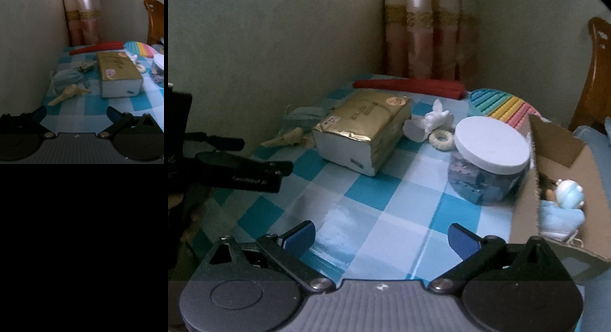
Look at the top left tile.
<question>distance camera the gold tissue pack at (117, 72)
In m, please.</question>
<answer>0.188 m</answer>
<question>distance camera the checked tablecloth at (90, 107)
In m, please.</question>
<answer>0.201 m</answer>
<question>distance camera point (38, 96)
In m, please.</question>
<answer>0.212 m</answer>
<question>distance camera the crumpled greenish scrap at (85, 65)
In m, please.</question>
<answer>0.294 m</answer>
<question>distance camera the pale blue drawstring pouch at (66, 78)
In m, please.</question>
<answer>0.242 m</answer>
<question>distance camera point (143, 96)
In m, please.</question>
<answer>0.201 m</answer>
